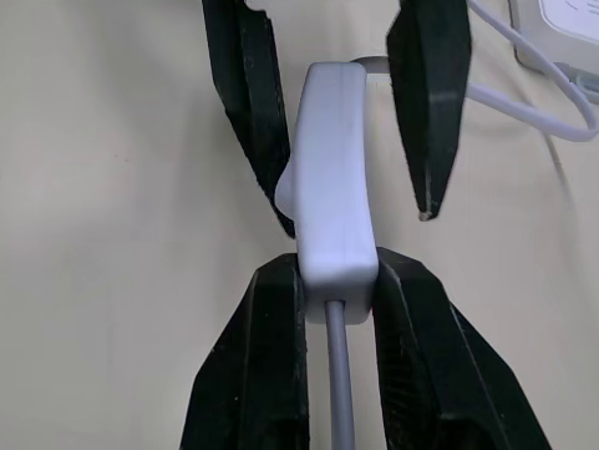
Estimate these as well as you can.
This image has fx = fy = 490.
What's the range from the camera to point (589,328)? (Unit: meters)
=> 0.194 meters
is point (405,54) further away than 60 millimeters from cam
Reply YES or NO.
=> YES
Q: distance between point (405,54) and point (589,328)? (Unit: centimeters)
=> 14.2 centimeters
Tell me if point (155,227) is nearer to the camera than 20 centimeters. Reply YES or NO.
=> YES
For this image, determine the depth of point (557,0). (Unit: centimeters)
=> 26.4 centimeters
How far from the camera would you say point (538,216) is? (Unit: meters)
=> 0.217 meters
